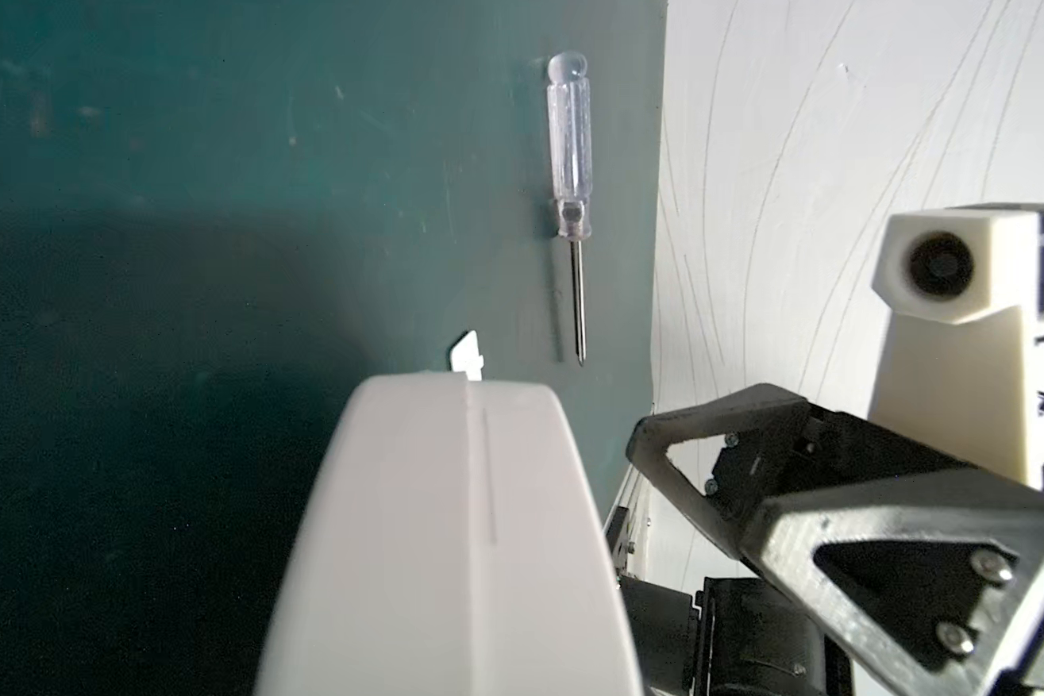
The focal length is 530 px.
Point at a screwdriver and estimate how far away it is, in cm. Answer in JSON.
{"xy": [568, 64], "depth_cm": 22.3}
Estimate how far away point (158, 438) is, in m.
0.080
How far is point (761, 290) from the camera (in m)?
0.563
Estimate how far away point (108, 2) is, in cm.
6.8
